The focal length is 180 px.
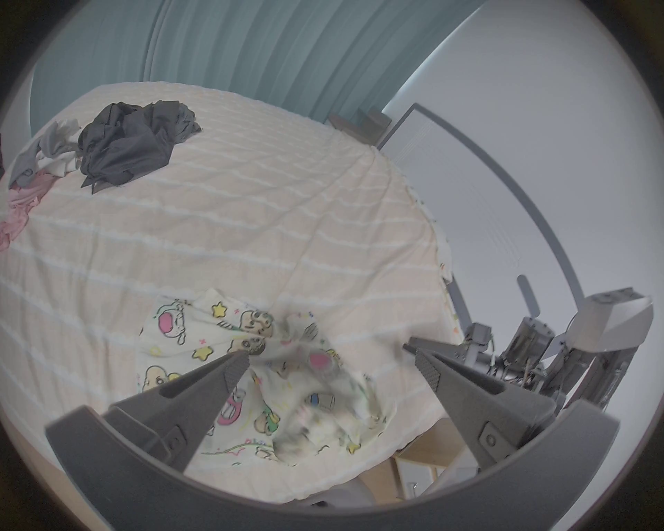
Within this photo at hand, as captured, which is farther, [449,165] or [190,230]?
[449,165]

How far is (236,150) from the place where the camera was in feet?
1.39

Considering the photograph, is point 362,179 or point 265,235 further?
point 362,179

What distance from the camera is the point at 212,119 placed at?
0.45 metres

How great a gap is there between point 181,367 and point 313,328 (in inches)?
7.50

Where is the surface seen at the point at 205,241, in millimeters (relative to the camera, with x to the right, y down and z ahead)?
(-216, -42, 266)

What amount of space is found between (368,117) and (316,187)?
110.2 centimetres

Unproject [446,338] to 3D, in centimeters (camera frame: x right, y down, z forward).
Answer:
(36.6, 23.3, 48.8)

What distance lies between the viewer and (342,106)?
3.739 feet

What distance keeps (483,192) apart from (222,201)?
0.94 m

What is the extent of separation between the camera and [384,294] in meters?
0.41

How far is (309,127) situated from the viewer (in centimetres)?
78.9

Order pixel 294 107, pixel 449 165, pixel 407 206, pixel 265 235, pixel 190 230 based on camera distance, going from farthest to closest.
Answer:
1. pixel 294 107
2. pixel 449 165
3. pixel 407 206
4. pixel 265 235
5. pixel 190 230

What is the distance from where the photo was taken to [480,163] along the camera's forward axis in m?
0.59

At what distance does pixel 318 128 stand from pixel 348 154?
372 mm

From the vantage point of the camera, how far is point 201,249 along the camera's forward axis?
25.6cm

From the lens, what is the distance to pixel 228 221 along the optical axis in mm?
307

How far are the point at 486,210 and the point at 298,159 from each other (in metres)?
0.77

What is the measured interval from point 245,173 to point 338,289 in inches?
14.29

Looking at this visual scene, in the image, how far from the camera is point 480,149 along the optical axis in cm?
57.2

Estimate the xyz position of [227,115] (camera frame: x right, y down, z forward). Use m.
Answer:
(-0.403, -0.581, 0.504)

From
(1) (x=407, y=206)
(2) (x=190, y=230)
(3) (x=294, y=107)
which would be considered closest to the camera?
(2) (x=190, y=230)

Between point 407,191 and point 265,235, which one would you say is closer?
point 265,235
